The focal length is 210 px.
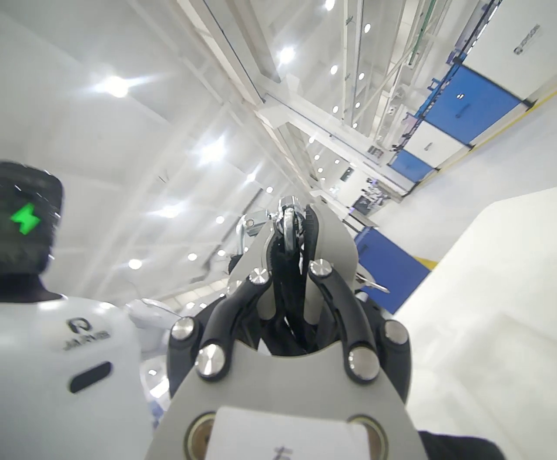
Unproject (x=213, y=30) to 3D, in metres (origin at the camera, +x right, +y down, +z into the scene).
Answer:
(-0.963, -2.560, 2.620)

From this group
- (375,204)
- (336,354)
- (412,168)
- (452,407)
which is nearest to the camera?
(336,354)

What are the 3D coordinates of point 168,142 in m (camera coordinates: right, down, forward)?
(-1.974, -1.314, 3.412)

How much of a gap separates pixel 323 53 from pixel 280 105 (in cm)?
152.2

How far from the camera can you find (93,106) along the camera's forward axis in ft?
7.798

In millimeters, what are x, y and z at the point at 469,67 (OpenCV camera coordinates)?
(2570, -2103, 2634)

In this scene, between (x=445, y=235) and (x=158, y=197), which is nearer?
(x=445, y=235)

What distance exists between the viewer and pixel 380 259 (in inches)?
56.68

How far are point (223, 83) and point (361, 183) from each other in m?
4.352

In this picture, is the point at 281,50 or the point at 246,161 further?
the point at 246,161

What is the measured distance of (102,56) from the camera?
2148 mm

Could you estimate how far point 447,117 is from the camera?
3.505 metres

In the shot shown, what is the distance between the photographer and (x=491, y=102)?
2780mm

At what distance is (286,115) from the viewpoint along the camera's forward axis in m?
4.346

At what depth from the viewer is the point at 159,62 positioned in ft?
8.688

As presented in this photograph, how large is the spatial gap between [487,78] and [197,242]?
20.903ft

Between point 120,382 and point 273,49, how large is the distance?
14.738ft

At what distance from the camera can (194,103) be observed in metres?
3.380

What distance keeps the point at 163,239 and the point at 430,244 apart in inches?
193.85

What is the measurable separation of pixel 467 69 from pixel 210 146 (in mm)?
4342

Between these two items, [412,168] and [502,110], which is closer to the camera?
[502,110]

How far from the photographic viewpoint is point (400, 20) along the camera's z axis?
412.0 cm

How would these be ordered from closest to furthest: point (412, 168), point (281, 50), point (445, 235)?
point (445, 235), point (281, 50), point (412, 168)
